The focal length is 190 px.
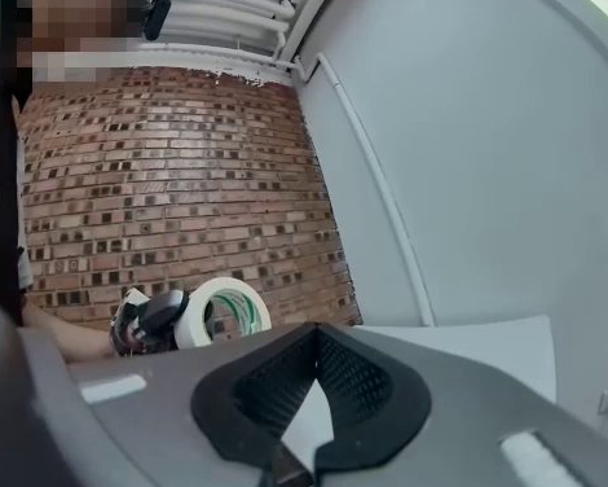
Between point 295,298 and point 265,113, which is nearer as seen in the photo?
point 295,298

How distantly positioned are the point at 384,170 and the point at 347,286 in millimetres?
613

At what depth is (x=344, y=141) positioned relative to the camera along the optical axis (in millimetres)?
927

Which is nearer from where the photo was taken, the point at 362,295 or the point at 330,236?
the point at 362,295

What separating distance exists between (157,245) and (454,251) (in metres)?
1.089

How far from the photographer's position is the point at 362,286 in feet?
3.150

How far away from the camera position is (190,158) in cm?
82.2

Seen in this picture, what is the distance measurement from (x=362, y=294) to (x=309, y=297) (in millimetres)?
280

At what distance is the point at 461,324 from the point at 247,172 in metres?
1.121

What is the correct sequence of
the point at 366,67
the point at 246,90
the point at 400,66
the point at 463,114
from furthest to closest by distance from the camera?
1. the point at 246,90
2. the point at 366,67
3. the point at 400,66
4. the point at 463,114

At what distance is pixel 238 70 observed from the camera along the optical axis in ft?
3.593

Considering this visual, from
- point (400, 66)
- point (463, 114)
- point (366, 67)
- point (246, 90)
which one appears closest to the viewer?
point (463, 114)

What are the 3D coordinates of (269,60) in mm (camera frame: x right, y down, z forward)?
(-268, -1286, 1050)

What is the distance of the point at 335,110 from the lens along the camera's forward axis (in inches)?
37.33

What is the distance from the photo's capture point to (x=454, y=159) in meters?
0.495

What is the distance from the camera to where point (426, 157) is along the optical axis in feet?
1.904

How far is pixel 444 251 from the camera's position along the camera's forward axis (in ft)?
1.898

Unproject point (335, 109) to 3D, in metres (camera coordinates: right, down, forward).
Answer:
(0.170, -0.753, 0.947)

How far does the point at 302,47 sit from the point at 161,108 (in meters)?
1.181

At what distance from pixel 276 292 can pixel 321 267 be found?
26.4 cm

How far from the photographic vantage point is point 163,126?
78.8 cm

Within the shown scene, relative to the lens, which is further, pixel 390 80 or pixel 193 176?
pixel 193 176

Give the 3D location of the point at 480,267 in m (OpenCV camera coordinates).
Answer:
(0.544, 0.084, 0.473)
